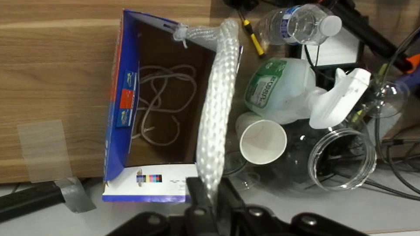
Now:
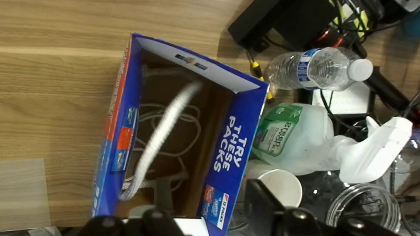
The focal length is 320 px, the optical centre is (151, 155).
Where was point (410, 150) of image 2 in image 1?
[389, 96]
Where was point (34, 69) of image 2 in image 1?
[46, 42]
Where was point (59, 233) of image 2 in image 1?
[79, 182]
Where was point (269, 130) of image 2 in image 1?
[259, 84]
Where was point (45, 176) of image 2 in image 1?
[64, 134]
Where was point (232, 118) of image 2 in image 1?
hidden
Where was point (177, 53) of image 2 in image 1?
[164, 23]
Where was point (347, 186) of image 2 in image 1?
[329, 131]
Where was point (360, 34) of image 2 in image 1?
out of view
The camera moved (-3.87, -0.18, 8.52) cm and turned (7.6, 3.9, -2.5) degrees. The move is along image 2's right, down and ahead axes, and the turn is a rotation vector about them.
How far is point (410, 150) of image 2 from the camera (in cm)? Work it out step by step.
Match in image 1: (389, 96)
Lens distortion: small
With the camera's turn undone = (389, 96) rotated by (-7.6, -3.9, 2.5) degrees = (355, 150)
Shift in x = 355 - 410 = -55 px
Pixels from centre = 355 - 151 = 204 px
Depth = (focal length * move right - pixels from centre * move ahead) / shift = (320 * (-3.87) - 204 * 8.52) / (-55) = (-1238.4 - 1738.08) / (-55) = -2976.48 / (-55) = 54.1 cm
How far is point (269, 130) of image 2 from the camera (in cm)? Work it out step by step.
Match in image 1: (259, 84)
Lens distortion: small
With the camera's turn undone = (259, 84) rotated by (-7.6, -3.9, 2.5) degrees = (235, 133)
Shift in x = 235 - 269 = -34 px
Pixels from centre = 235 - 151 = 84 px
Depth = (focal length * move right - pixels from centre * move ahead) / shift = (320 * (-3.87) - 84 * 8.52) / (-34) = (-1238.4 - 715.68) / (-34) = -1954.08 / (-34) = 57.5 cm
